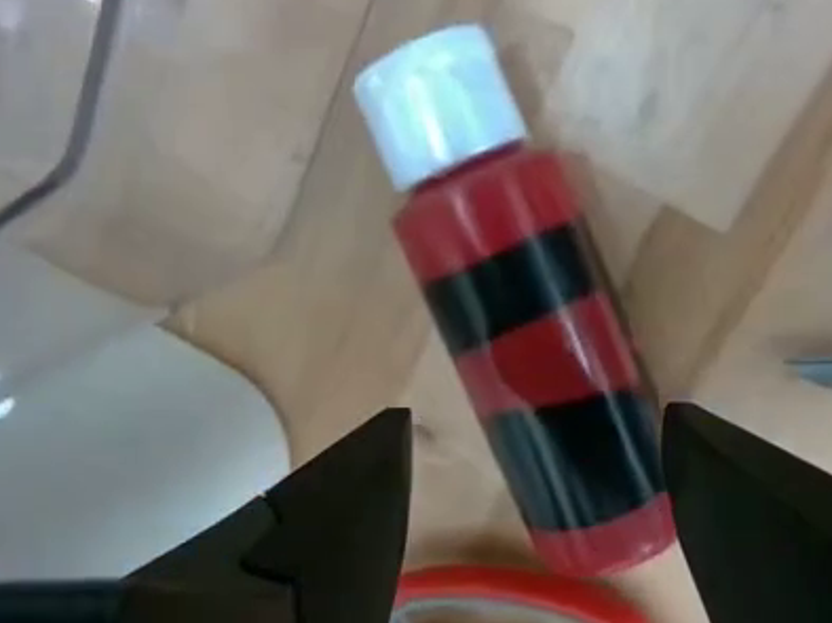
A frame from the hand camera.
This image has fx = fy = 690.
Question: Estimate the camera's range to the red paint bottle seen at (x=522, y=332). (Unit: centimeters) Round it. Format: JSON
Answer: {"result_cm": 12}

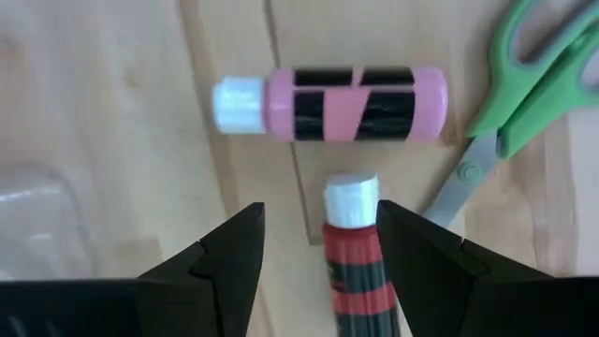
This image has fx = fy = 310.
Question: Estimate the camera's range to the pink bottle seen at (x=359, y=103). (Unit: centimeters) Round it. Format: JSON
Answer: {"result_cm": 13}

